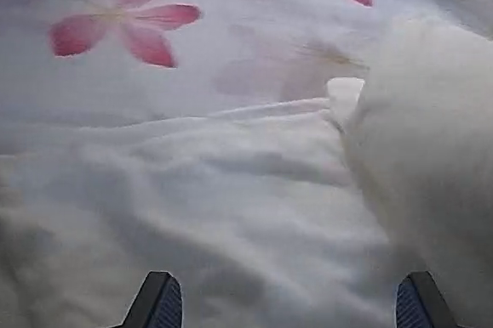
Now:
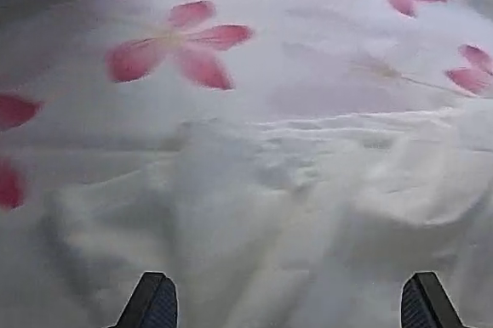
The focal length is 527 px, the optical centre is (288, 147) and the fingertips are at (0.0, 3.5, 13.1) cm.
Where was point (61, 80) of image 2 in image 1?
[2, 52]
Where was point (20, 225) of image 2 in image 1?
out of view
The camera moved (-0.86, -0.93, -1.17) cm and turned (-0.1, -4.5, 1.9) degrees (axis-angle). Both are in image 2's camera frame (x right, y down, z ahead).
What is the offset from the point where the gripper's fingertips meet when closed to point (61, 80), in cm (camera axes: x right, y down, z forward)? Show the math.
Match in image 1: (2, 52)
Lens distortion: too large to triangulate
Depth by eye ≈ 27.7 cm
Right of the camera ≈ -12.9 cm
Down from the camera ≈ -3.8 cm
Offset = (right, down, depth) - fingertips = (-12.9, -3.8, 27.7) - (0.0, 3.5, 13.1) = (-12.9, -7.3, 14.6) cm
Is that point where the fingertips would close? no
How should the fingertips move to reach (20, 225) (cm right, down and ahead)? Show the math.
Match in image 1: out of view, so can't triangulate
Depth by eye ≈ 20.1 cm
Right of the camera ≈ -11.4 cm
Down from the camera ≈ 3.3 cm
Offset = (right, down, depth) - fingertips = (-11.4, 3.3, 20.1) - (0.0, 3.5, 13.1) = (-11.4, -0.2, 7.0) cm
Is that point where the fingertips would close? no
